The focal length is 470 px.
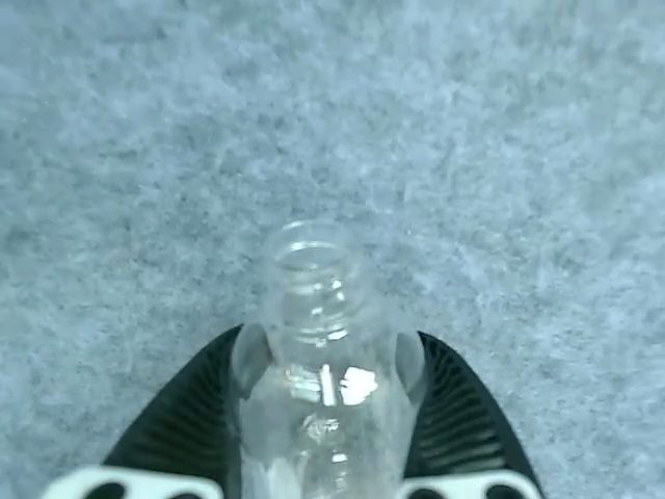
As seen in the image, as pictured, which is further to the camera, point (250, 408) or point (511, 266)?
point (511, 266)

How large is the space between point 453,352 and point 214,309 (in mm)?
66

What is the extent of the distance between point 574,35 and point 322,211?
0.07 metres

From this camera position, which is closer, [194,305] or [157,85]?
[157,85]

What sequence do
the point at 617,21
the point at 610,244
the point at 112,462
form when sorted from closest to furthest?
the point at 112,462 → the point at 617,21 → the point at 610,244

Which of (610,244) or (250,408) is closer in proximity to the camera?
(250,408)

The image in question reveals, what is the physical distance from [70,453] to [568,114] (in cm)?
18.1

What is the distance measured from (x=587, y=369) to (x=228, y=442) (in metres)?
0.10

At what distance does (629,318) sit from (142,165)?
0.13m

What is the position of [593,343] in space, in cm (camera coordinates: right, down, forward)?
(7.0, 2.6, 13.2)

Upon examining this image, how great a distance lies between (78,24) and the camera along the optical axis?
0.10 meters

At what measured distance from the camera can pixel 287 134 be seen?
111 millimetres

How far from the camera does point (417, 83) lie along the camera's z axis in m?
0.11

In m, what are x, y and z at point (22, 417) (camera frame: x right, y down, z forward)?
(-0.104, 0.054, 0.151)

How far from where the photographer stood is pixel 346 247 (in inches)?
4.68

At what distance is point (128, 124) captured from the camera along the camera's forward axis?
111mm

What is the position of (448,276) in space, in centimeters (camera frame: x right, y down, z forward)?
(2.8, 0.7, 12.5)

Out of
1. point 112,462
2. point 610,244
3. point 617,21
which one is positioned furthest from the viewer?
point 610,244

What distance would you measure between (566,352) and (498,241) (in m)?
0.04

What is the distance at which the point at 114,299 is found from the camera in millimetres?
131

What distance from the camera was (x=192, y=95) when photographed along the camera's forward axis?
0.11 m

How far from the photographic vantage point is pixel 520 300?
12.8 centimetres

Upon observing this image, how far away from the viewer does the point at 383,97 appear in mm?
107
